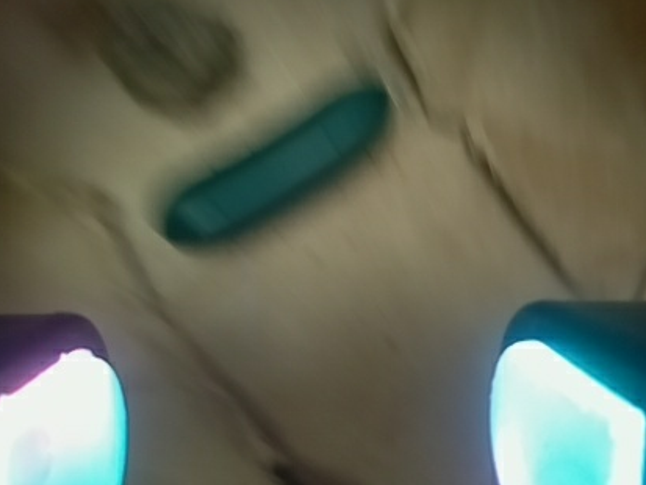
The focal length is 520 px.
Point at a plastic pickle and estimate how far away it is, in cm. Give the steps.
Pixel: (279, 166)
Endpoints: (167, 239), (388, 107)
Apparent size = √((388 - 167)² + (239 - 107)²) = 257 px
Physical size ≈ 7.7 cm
Depth = focal length · physical size / apparent size = 520 · 7.7 / 257 = 15.6 cm
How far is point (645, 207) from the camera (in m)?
0.164
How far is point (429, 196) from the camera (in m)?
0.161
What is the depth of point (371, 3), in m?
0.170
